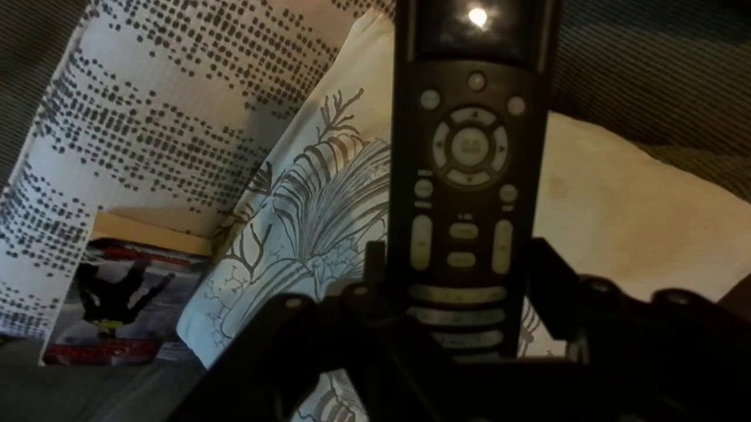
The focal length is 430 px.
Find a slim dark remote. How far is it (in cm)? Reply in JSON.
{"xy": [476, 44], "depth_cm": 12.3}
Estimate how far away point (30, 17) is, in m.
0.465
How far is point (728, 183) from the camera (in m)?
0.331
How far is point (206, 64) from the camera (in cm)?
37.8
